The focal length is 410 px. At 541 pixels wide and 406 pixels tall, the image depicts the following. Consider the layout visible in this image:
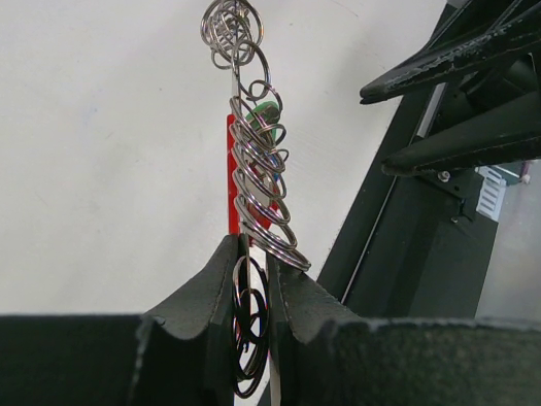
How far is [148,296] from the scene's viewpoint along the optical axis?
0.37 metres

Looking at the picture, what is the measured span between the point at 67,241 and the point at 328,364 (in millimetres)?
392

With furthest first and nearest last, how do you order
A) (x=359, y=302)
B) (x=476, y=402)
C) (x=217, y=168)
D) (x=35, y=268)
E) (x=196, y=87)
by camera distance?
(x=196, y=87) → (x=217, y=168) → (x=359, y=302) → (x=35, y=268) → (x=476, y=402)

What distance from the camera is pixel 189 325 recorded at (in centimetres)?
7.0

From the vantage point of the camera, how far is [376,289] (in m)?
0.42

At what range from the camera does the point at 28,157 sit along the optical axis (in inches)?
15.59

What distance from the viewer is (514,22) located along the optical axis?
0.359ft

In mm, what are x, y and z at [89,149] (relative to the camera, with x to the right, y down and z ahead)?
(-189, -55, 413)

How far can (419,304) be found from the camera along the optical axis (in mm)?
423

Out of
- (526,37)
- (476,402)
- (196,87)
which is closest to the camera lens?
(476,402)

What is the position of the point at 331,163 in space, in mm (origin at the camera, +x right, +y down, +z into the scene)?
(71, -46, 475)

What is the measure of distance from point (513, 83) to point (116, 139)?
1.347 feet

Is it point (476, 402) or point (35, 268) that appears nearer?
point (476, 402)

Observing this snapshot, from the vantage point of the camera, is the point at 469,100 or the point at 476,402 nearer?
the point at 476,402

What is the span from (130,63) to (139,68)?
13 mm

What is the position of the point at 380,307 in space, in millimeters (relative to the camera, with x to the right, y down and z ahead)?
(111, 106, 413)

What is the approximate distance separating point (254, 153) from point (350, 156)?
370 mm

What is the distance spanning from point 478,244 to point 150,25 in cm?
47.4

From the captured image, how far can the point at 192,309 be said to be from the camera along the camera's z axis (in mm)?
80

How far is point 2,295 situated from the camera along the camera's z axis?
1.125 feet

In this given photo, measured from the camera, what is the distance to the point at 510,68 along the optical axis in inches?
15.89

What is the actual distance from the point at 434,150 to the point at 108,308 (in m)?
0.32

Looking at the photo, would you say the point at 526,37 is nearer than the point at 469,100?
Yes
